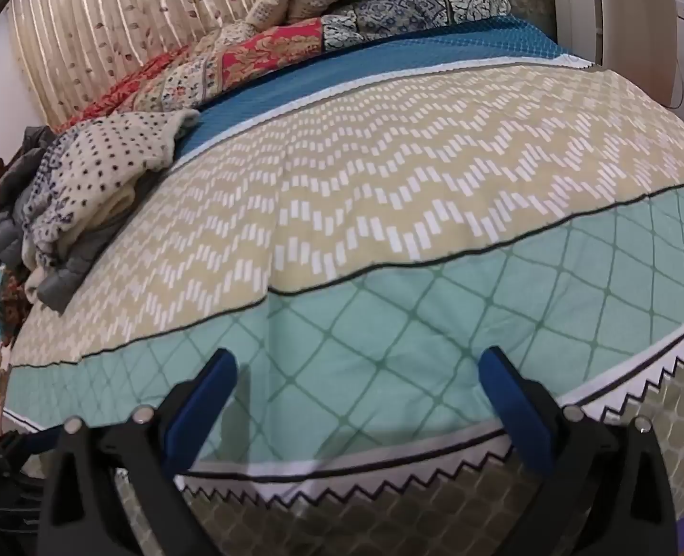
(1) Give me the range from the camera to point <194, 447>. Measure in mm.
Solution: ~76 mm
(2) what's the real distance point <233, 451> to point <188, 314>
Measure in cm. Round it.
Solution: ~11 cm
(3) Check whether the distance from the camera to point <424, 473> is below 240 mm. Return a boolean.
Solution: true
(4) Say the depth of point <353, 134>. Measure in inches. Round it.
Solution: ~10 in
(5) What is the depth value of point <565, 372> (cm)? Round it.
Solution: ~10 cm
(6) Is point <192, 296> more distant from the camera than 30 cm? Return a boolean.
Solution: false
